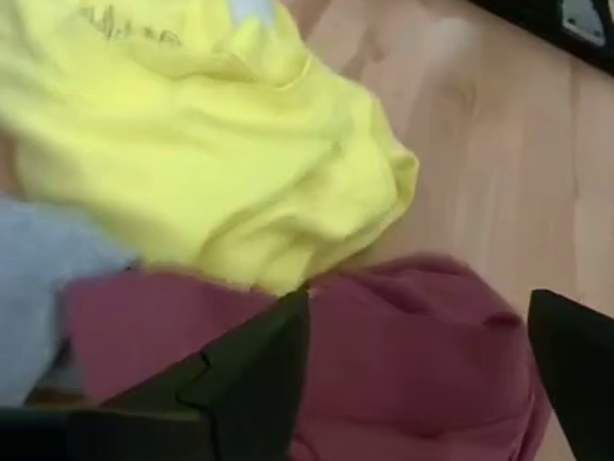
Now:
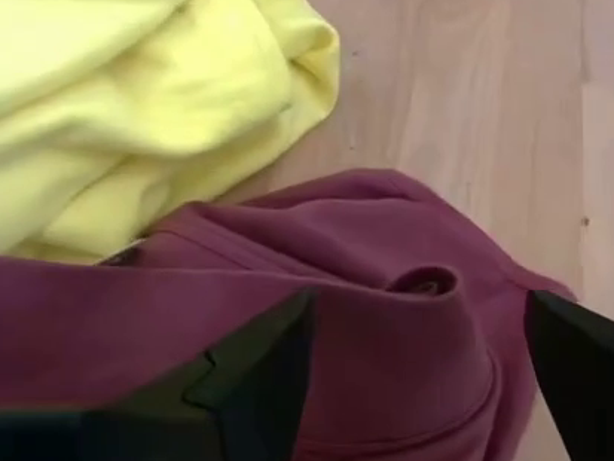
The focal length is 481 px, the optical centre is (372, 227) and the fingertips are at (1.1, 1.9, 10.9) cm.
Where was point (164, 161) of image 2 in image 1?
[324, 241]
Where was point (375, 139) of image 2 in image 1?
[434, 231]
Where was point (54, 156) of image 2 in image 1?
[274, 235]
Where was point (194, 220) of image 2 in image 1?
[340, 280]
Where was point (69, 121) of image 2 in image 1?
[286, 214]
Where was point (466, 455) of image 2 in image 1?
[513, 437]
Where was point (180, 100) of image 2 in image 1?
[337, 203]
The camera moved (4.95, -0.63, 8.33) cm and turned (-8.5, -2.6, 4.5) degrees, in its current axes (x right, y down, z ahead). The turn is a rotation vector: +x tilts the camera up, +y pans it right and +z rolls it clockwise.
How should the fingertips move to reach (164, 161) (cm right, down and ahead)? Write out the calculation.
In image 1: (324, 241)
Lens distortion: small
With the camera's turn undone = (324, 241) rotated by (8.5, 2.6, -4.5) degrees = (344, 172)
Shift in x = 344 - 164 = 180 px
Pixels from centre = 344 - 372 = -28 px
Depth = (focal length · move right - pixels from centre · move ahead) / shift = (481 · 4.95 - (-28) · 8.33) / 180 = (2380.95 - (-233.24)) / 180 = 2614.19 / 180 = 14.5 cm
Right of the camera = (x - centre x) · depth / focal length = (164 - 372) · 14.5 / 481 = -6.3 cm
Down from the camera = (y - centre y) · depth / focal length = (161 - 227) · 14.5 / 481 = -2.0 cm
From the fingertips = (right, down, depth) - fingertips = (-6.3, -2.0, 14.5) - (1.1, 1.9, 10.9) = (-7.4, -3.9, 3.6) cm
Between the fingers? no
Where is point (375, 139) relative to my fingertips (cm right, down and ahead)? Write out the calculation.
In image 1: (434, 231)
Lens distortion: small
With the camera's turn undone = (434, 231) rotated by (8.5, 2.6, -4.5) degrees = (454, 153)
Shift in x = 454 - 375 = 79 px
Pixels from centre = 454 - 372 = 82 px
Depth = (focal length · move right - pixels from centre · move ahead) / shift = (481 · 4.95 - 82 · 8.33) / 79 = (2380.95 - 683.06) / 79 = 1697.89 / 79 = 21.5 cm
Right of the camera = (x - centre x) · depth / focal length = (375 - 372) · 21.5 / 481 = 0.1 cm
Down from the camera = (y - centre y) · depth / focal length = (139 - 227) · 21.5 / 481 = -3.9 cm
From the fingertips = (right, down, depth) - fingertips = (0.1, -3.9, 21.5) - (1.1, 1.9, 10.9) = (-1.0, -5.8, 10.6) cm
Between the fingers? no
